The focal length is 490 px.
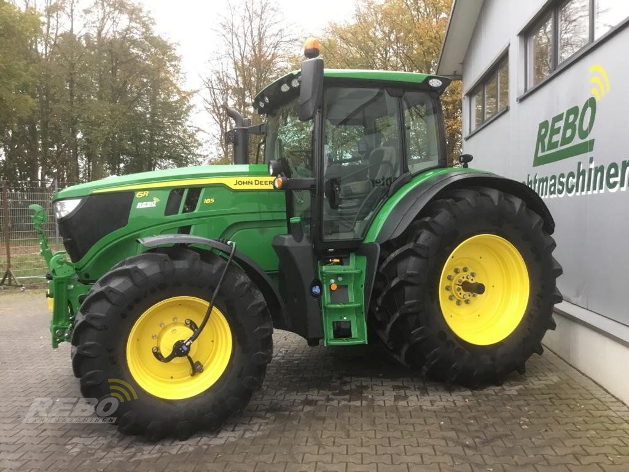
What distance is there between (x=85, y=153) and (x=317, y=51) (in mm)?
24802

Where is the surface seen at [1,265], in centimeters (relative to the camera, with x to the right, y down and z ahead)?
(-643, 61, 1002)

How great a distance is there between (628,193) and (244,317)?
2892mm

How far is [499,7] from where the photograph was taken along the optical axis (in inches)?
299

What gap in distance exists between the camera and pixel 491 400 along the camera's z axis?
3.58 meters

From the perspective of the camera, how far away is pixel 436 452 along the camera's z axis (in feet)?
9.37

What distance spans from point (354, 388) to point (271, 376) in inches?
30.6

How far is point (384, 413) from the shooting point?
3.40 meters

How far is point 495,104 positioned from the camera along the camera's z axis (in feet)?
27.9

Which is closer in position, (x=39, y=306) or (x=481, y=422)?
(x=481, y=422)

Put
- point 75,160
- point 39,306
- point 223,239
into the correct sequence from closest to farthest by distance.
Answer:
point 223,239 < point 39,306 < point 75,160

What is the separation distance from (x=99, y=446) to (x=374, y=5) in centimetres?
2317

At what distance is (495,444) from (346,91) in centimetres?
266

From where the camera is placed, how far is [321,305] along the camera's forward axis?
3.61m

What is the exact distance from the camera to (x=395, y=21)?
21062 mm

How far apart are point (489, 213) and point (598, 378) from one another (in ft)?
5.14

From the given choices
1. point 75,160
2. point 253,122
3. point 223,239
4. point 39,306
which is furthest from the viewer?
point 75,160

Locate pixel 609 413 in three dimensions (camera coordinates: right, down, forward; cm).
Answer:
(200, 121, 331)

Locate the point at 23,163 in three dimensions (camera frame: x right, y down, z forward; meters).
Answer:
(-14.96, -3.74, 25.06)

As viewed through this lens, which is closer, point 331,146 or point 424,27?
point 331,146

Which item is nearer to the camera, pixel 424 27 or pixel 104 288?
pixel 104 288

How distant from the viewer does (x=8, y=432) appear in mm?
3285

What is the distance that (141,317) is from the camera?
3.04 metres
